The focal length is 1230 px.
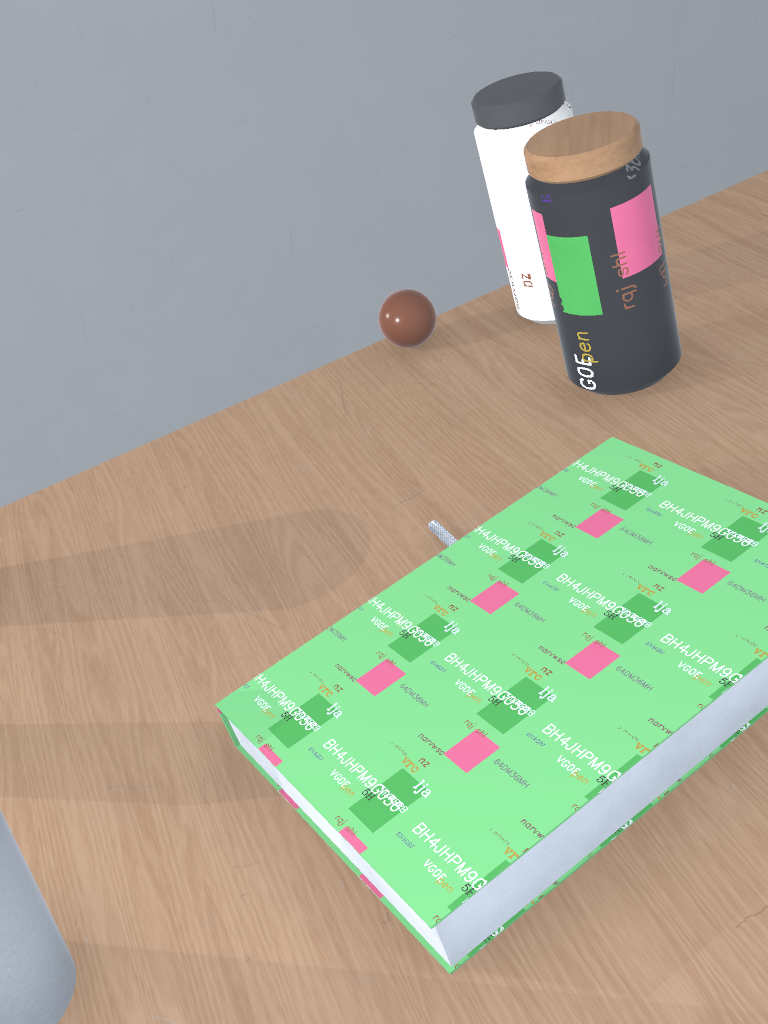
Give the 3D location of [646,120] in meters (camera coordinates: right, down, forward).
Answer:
(0.251, -0.375, 1.174)

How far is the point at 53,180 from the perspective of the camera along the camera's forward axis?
3.303 feet

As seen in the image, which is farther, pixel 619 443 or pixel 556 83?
pixel 556 83

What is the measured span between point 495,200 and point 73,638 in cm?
37.4

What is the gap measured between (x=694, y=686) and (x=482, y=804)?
0.096 m

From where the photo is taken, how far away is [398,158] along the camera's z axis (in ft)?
3.620

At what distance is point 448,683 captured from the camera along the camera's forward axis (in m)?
0.523

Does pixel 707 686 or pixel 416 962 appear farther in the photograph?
pixel 707 686

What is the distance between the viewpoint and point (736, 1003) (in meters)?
0.403

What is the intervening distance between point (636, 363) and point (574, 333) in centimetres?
3.9

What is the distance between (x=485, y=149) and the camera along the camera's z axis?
75.5 cm

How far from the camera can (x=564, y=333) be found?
71.4 cm

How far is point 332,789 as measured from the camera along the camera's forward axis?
49.2cm

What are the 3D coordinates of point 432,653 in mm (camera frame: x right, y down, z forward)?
(21, 62, 541)

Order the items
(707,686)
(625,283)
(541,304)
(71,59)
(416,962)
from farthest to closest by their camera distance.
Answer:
(71,59) → (541,304) → (625,283) → (707,686) → (416,962)

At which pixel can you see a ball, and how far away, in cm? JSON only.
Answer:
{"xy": [407, 318], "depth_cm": 81.8}

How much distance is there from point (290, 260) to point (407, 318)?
1.067 ft

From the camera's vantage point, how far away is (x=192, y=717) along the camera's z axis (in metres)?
0.595
